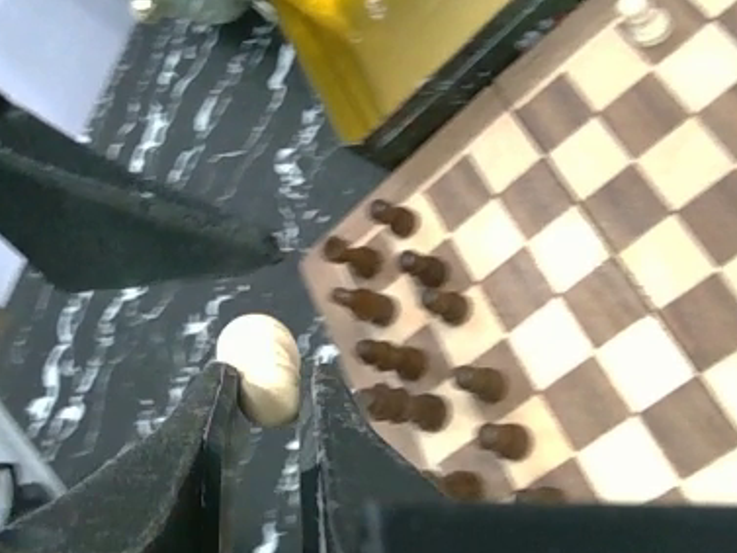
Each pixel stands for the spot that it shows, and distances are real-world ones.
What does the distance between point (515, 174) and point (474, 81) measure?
0.055 meters

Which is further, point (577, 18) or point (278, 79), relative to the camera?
point (278, 79)

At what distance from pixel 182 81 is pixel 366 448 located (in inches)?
22.67

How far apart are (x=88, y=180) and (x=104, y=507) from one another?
14.4cm

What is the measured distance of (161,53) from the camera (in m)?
0.665

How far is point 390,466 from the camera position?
9.6 centimetres

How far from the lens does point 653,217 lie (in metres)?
0.356

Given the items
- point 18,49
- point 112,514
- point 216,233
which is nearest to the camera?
point 112,514

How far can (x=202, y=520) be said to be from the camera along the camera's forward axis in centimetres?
9.4

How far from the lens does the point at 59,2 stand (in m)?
0.709

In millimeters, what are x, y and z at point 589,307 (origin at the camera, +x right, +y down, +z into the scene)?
(92, 13, 363)

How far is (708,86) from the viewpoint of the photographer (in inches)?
14.06

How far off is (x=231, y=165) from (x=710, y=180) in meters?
0.325

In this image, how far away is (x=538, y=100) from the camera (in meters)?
0.406

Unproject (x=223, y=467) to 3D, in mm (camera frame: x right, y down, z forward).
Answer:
(-20, 26, 115)

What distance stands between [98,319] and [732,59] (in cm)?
45.7

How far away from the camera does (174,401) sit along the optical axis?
1.797 feet

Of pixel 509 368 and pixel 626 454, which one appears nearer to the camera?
pixel 626 454

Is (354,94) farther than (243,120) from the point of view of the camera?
No

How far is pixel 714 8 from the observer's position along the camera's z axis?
0.365 meters

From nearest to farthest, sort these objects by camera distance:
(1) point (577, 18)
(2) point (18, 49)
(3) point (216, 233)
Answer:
(3) point (216, 233), (1) point (577, 18), (2) point (18, 49)

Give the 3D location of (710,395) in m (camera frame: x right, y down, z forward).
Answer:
(0.127, 0.045, 0.325)
